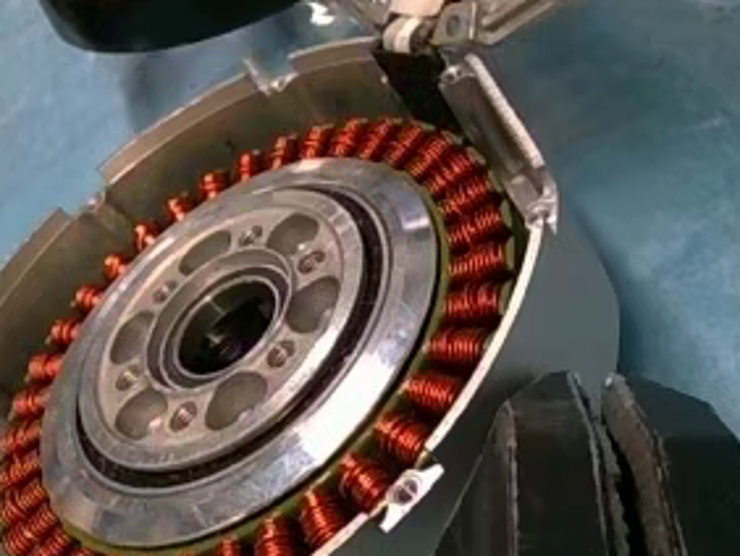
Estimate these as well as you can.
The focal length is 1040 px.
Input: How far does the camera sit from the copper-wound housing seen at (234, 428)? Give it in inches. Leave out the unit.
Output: 4.8
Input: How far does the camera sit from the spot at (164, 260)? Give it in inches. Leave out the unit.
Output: 6.0
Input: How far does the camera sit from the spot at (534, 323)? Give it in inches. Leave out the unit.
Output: 4.1
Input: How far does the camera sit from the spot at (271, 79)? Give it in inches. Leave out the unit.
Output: 6.3
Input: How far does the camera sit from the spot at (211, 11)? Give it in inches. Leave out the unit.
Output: 8.8
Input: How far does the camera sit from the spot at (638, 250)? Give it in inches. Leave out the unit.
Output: 5.8
